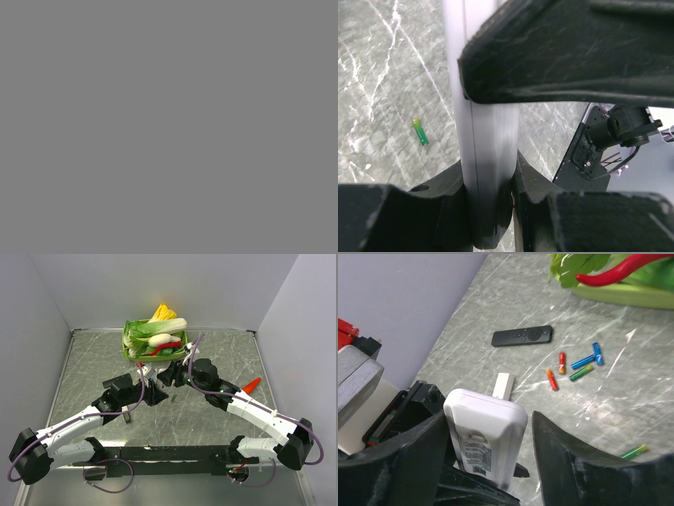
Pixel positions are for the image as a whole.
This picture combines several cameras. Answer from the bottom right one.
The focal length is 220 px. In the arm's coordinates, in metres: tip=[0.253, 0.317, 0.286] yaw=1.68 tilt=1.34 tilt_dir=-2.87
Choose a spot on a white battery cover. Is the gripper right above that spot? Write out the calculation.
White battery cover: pixel (504, 386)
Going straight down, the gripper lands at: (592, 456)
Error right in the image ≈ -0.145 m
Error up in the image ≈ 0.147 m
Image right, in the arm's axes = (cos(yaw), sin(yaw)) = (cos(1.68), sin(1.68)) = (-0.109, 0.994)
Image up, in the arm's axes = (-sin(yaw), cos(yaw)) = (-0.994, -0.109)
Move = error right × image right + error up × image up = -0.145 × (-0.109, 0.994) + 0.147 × (-0.994, -0.109) = (-0.130, -0.160) m
Goal = tip + move = (0.253, 0.317) + (-0.130, -0.160) = (0.123, 0.157) m
Length of the move = √((-0.130)² + (-0.160)²) = 0.206 m
Lined up (within 0.02 m)? 0.206 ≥ 0.02, so no
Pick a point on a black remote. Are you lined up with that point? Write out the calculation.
Black remote: pixel (522, 335)
Going straight down, the gripper lands at: (592, 456)
Error right in the image ≈ -0.104 m
Error up in the image ≈ 0.264 m
Image right, in the arm's axes = (cos(yaw), sin(yaw)) = (cos(1.68), sin(1.68)) = (-0.109, 0.994)
Image up, in the arm's axes = (-sin(yaw), cos(yaw)) = (-0.994, -0.109)
Move = error right × image right + error up × image up = -0.104 × (-0.109, 0.994) + 0.264 × (-0.994, -0.109) = (-0.251, -0.132) m
Goal = tip + move = (0.253, 0.317) + (-0.251, -0.132) = (0.002, 0.185) m
Length of the move = √((-0.251)² + (-0.132)²) = 0.284 m
Lined up (within 0.02 m)? 0.284 ≥ 0.02, so no
